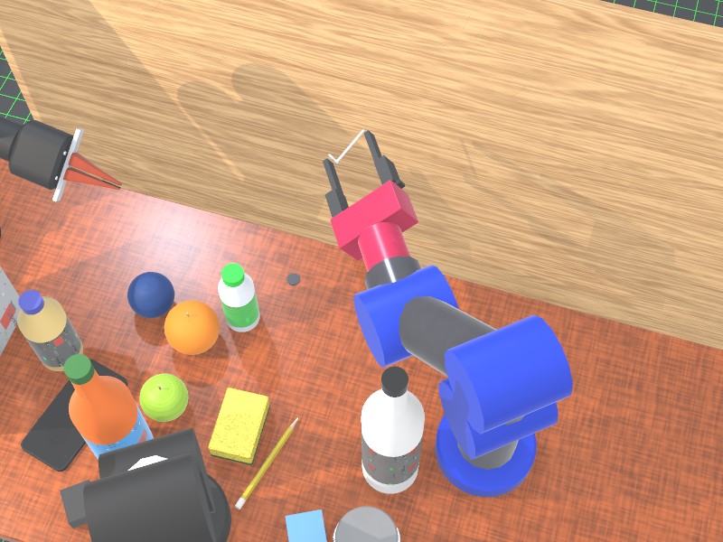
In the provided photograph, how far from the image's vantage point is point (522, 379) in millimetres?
1158

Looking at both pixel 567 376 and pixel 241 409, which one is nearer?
pixel 567 376

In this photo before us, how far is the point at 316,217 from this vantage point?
80.46 inches

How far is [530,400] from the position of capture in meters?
1.17

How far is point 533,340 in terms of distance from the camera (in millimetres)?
1173

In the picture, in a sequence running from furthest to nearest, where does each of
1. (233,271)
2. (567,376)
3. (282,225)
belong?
(282,225)
(233,271)
(567,376)

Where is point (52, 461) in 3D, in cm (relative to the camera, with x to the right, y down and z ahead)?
(-41.6, 25.6, 143.0)

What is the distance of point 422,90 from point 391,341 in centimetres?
46.2

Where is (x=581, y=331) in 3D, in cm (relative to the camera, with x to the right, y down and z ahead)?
(31.7, 8.8, 152.6)

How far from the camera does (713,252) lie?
1.74 metres

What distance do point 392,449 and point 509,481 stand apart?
210 mm

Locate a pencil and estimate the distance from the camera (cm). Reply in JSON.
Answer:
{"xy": [265, 466], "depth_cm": 142.4}

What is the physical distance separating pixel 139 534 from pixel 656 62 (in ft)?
2.93

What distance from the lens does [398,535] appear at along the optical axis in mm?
1291

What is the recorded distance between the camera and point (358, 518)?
50.52 inches

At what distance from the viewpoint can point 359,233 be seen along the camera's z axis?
1.45m

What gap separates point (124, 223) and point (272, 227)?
54.5 centimetres

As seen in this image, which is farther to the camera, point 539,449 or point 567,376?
point 539,449
